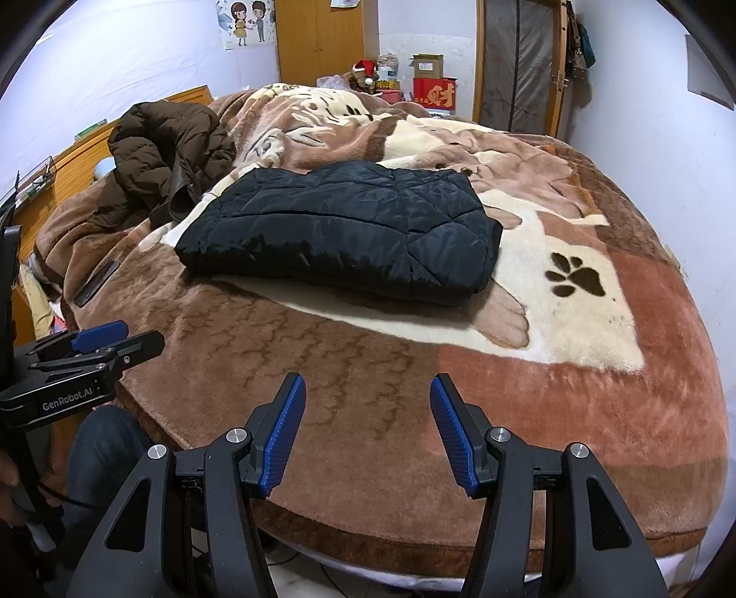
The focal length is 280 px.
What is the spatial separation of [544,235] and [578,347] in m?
0.253

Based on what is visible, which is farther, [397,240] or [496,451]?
[397,240]

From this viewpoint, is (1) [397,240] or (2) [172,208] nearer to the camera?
(1) [397,240]

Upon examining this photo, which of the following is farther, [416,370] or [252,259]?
[252,259]

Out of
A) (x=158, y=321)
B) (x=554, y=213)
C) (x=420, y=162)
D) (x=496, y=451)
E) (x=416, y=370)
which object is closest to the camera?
(x=496, y=451)

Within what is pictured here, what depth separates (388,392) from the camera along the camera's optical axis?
0.287 metres

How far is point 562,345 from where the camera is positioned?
12.23 inches

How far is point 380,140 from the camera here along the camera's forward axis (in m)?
0.693

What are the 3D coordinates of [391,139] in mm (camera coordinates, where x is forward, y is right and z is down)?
(695, 69, -478)

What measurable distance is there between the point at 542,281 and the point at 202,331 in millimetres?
518

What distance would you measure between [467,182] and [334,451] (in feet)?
1.455

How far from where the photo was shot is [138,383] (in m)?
0.275

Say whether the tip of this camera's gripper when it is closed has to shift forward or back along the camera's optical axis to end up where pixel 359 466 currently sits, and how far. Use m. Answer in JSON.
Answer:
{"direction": "forward", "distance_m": 0.101}

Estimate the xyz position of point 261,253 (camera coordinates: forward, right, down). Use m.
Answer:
(0.360, -0.142, -0.075)

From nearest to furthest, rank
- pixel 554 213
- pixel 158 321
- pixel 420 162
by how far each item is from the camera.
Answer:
1. pixel 158 321
2. pixel 554 213
3. pixel 420 162

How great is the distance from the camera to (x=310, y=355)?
32.8 centimetres

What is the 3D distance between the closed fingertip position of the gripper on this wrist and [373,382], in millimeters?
173

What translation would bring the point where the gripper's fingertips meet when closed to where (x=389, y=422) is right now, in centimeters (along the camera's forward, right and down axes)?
(13.2, 2.1, 7.5)

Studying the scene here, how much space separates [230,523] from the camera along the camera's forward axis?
42 mm

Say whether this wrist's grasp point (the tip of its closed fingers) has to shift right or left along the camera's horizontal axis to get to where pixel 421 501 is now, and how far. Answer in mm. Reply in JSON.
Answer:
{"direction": "right", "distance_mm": 46}

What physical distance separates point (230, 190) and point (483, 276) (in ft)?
1.550

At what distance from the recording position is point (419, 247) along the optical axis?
334mm

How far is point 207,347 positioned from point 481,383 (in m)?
0.340

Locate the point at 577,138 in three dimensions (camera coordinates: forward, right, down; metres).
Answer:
(1.640, 1.884, -1.524)

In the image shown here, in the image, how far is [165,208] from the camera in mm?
568

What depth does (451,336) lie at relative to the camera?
339 mm

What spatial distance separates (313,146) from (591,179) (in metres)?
0.835
